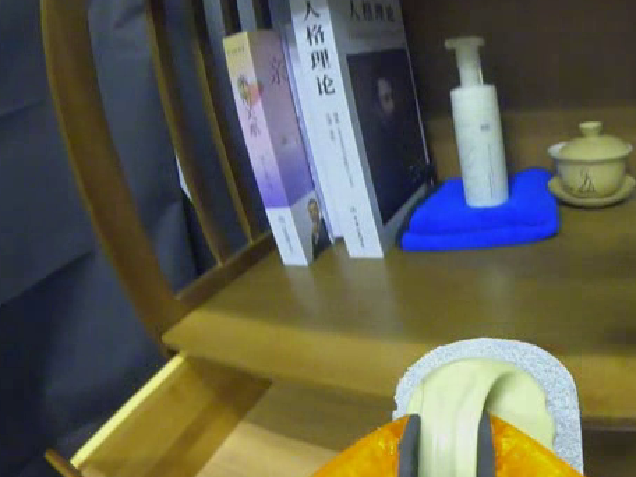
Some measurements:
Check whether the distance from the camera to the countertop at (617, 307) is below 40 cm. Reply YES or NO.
YES
